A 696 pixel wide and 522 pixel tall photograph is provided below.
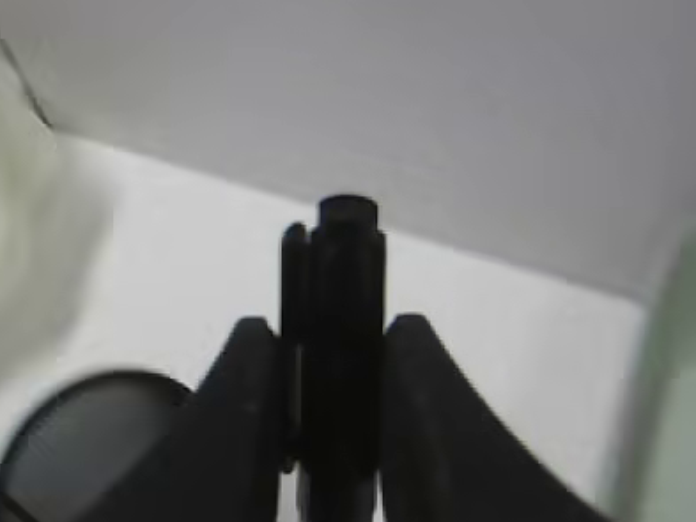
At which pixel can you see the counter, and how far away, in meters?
[201, 253], 0.434 meters

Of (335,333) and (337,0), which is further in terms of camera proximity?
(337,0)

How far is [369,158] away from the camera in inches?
16.42

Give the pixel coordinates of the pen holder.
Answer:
(78,466)

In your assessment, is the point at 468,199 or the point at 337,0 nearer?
the point at 337,0

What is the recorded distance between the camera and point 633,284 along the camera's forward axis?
411 millimetres

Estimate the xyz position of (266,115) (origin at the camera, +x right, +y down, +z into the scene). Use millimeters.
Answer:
(-39, -70, 416)

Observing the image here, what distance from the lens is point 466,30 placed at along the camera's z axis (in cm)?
32.0

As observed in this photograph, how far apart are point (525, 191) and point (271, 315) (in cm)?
13.2

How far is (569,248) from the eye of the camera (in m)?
0.41

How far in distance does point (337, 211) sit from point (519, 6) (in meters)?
0.22

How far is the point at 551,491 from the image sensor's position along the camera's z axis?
79 millimetres

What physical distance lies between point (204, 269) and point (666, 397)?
0.724 feet

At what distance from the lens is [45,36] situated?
42.0cm

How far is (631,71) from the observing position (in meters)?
0.31

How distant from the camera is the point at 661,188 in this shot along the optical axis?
1.165 ft

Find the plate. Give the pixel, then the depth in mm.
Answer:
[41, 193], 454 mm

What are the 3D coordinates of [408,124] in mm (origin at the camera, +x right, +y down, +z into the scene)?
(27, -61, 385)

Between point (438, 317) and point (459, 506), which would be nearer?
point (459, 506)

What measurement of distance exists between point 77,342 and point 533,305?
21.7cm
